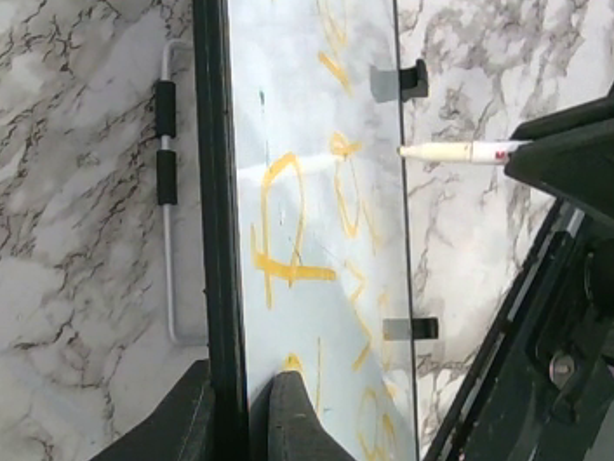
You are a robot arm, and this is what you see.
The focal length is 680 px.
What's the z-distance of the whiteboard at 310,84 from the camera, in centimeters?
19.1
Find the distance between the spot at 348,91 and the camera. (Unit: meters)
0.245
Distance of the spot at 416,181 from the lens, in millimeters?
452
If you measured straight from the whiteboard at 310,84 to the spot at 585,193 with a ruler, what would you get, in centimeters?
14.0
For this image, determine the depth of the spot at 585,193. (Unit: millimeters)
276
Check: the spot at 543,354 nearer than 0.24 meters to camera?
No.
